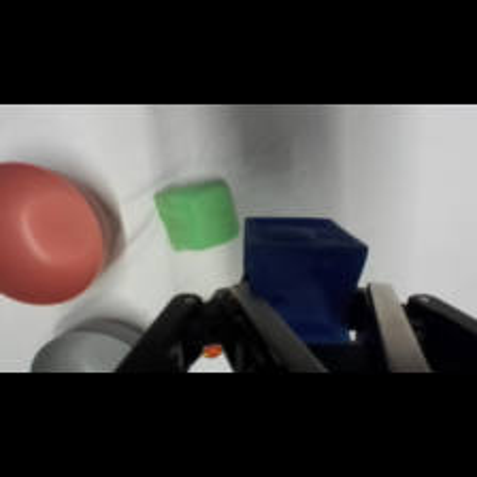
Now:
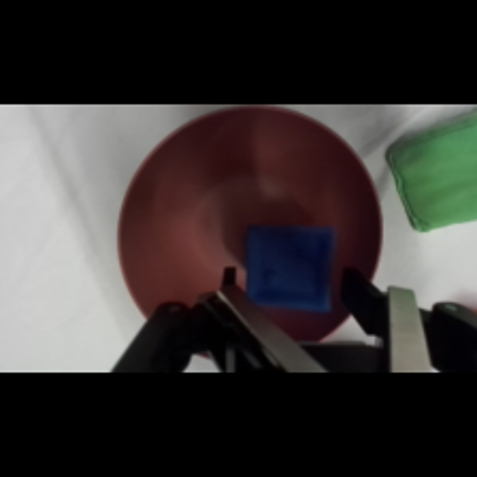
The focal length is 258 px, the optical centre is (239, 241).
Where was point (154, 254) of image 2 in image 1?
out of view
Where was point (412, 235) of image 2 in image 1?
[174, 252]
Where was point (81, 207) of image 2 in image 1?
out of view
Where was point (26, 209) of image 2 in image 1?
out of view
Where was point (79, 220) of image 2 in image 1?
out of view
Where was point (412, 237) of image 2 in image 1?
[174, 253]
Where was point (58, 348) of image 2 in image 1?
out of view
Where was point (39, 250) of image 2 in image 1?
out of view
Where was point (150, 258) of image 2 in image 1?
out of view
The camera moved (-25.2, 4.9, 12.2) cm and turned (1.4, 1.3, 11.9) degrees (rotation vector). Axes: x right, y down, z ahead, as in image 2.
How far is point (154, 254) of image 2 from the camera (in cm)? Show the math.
In image 1: out of view, so can't triangulate
Depth ≈ 19.3 cm
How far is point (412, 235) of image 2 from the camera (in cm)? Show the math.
In image 1: (174, 252)
Lens distortion: small
Corrected for the turn = (174, 252) rotated by (-1.4, -1.3, -11.9) degrees = (172, 272)
Parallax in x = 172 − 412 = -240 px
Pixels from centre = 172 − 239 = -67 px
Depth = (focal length × move right − pixels from centre × move ahead) ÷ parallax = (258 × (-25.2) − (-67) × 12.2) ÷ (-240) = (-6501.6 − (-817.4)) ÷ (-240) = -5684.2 ÷ (-240) = 23.7 cm
